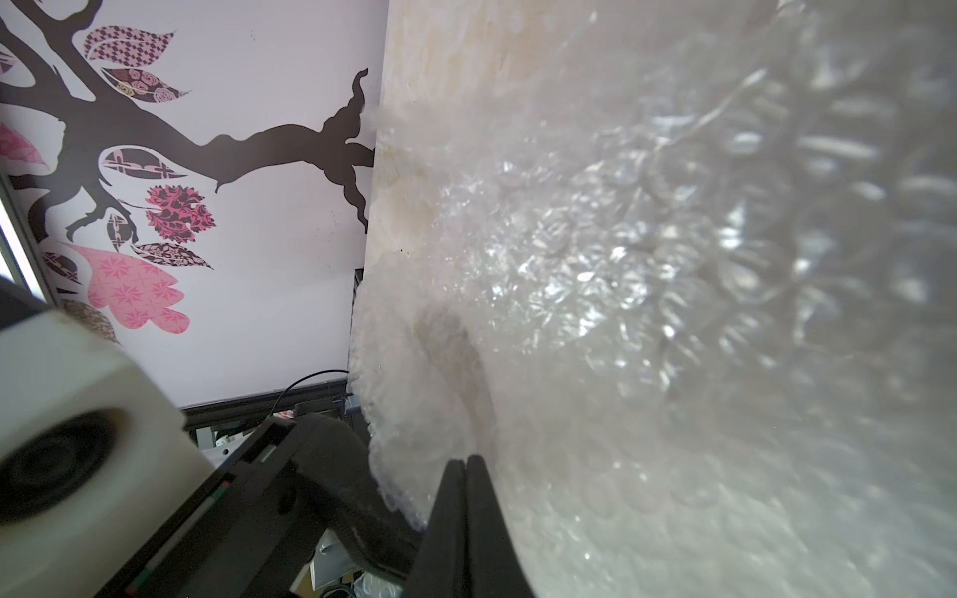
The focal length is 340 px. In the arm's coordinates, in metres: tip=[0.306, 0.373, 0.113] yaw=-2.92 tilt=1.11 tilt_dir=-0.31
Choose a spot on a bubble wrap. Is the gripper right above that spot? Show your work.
Bubble wrap: pixel (696, 384)
Where the gripper would land: (666, 417)
Error right in the image ~ 0.013 m
Error up in the image ~ 0.016 m
Image right, in the arm's axes = (cos(yaw), sin(yaw)) = (cos(-2.92), sin(-2.92)) = (-0.976, -0.220)
Image up, in the arm's axes = (-sin(yaw), cos(yaw)) = (0.220, -0.976)
Move = error right * image right + error up * image up = 0.013 * (-0.976, -0.220) + 0.016 * (0.220, -0.976) = (-0.009, -0.018) m
Goal = tip + move = (0.306, 0.373) + (-0.009, -0.018) = (0.297, 0.355) m
Distance to move = sqrt((-0.009)**2 + (-0.018)**2) = 0.02012 m
Lined up (within 0.02 m)? 0.02012 >= 0.02, so no
